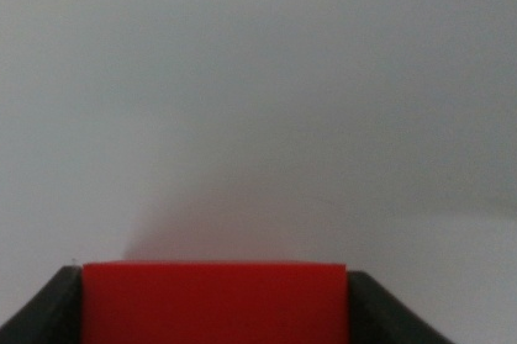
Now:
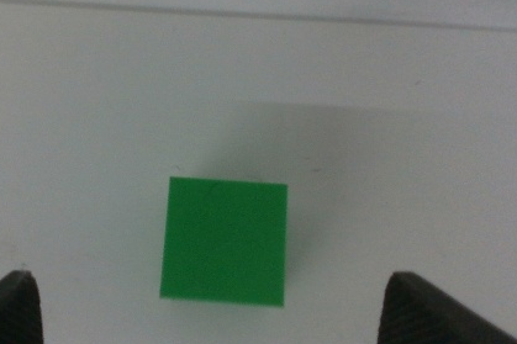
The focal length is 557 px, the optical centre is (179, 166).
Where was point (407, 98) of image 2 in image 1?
out of view
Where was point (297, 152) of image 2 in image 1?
out of view
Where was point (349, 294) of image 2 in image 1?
out of view
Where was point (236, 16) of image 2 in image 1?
out of view
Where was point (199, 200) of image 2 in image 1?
out of view
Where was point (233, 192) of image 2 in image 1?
out of view
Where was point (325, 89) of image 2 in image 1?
out of view
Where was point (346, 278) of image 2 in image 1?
out of view
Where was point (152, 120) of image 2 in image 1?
out of view
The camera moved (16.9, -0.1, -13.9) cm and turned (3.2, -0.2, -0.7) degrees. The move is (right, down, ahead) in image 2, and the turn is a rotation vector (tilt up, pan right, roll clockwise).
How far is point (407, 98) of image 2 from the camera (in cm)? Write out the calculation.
Same point in image 1: out of view, so can't triangulate
Estimated depth ≈ 29.9 cm
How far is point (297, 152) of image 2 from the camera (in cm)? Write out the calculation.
Same point in image 1: out of view, so can't triangulate
Estimated depth ≈ 29.5 cm
